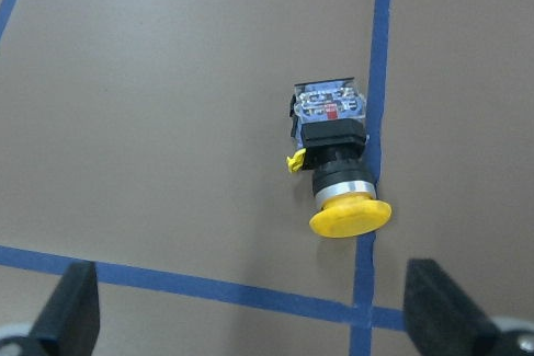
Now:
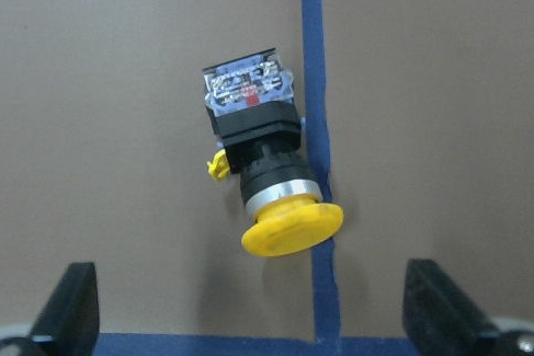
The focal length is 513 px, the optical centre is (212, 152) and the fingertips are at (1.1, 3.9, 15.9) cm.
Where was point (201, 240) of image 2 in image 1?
[270, 216]
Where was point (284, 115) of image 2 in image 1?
[355, 131]
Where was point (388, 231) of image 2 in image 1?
[418, 231]
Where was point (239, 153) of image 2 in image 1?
[313, 154]
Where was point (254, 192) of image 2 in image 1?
[326, 185]
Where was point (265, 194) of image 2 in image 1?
[334, 188]
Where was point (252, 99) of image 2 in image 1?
[332, 114]
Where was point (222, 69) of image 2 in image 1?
[310, 87]
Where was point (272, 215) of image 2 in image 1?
[337, 204]
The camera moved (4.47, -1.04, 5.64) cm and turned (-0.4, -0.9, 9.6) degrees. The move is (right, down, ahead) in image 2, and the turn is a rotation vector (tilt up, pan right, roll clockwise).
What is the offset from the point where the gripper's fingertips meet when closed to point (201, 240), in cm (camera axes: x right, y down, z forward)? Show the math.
Same point in image 1: (270, 216)
Lens distortion: small
With the camera's turn undone = (270, 216) rotated by (0.4, 0.9, -9.6) degrees = (288, 201)
Disparity in x = 288 - 201 = 87 px
Pixels from centre = 288 - 212 = 76 px
Depth = (focal length × move right - pixels from centre × move ahead) / disparity = (513 × 4.47 - 76 × 5.64) / 87 = (2293.11 - 428.64) / 87 = 1864.47 / 87 = 21.4 cm
Right of the camera = (x - centre x) × depth / focal length = (201 - 212) × 21.4 / 513 = -0.5 cm
Down from the camera = (y - centre y) × depth / focal length = (240 - 152) × 21.4 / 513 = 3.7 cm
From the fingertips = (right, down, depth) - fingertips = (-0.5, 3.7, 21.4) - (1.1, 3.9, 15.9) = (-1.6, -0.2, 5.5) cm
Between the fingers? no
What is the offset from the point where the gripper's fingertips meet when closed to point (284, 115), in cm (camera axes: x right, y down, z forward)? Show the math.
Same point in image 1: (355, 131)
Lens distortion: small
With the camera's turn undone = (355, 131) rotated by (0.4, 0.9, -9.6) degrees = (358, 103)
Disparity in x = 358 - 284 = 74 px
Pixels from centre = 358 - 212 = 146 px
Depth = (focal length × move right - pixels from centre × move ahead) / disparity = (513 × 4.47 - 146 × 5.64) / 74 = (2293.11 - 823.44) / 74 = 1469.67 / 74 = 19.9 cm
Right of the camera = (x - centre x) × depth / focal length = (284 - 212) × 19.9 / 513 = 2.8 cm
Down from the camera = (y - centre y) × depth / focal length = (115 - 152) × 19.9 / 513 = -1.4 cm
From the fingertips = (right, down, depth) - fingertips = (2.8, -1.4, 19.9) - (1.1, 3.9, 15.9) = (1.7, -5.3, 4.0) cm
Between the fingers? no
